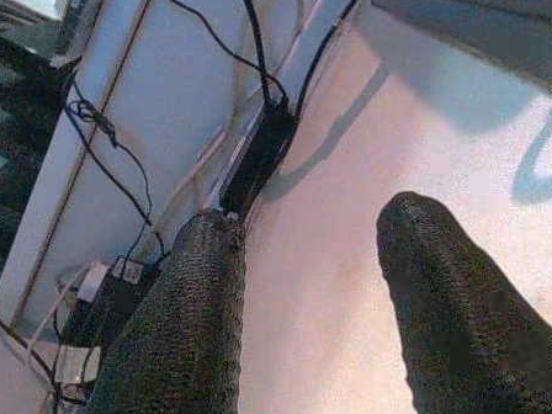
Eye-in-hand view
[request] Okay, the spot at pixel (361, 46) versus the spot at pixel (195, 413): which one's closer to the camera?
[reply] the spot at pixel (195, 413)
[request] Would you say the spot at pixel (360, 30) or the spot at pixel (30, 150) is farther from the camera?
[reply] the spot at pixel (30, 150)
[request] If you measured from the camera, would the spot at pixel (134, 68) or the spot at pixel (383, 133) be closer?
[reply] the spot at pixel (383, 133)
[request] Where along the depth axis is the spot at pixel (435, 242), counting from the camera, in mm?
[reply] 81 mm
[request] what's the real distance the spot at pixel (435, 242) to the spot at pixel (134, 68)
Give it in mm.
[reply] 526 mm
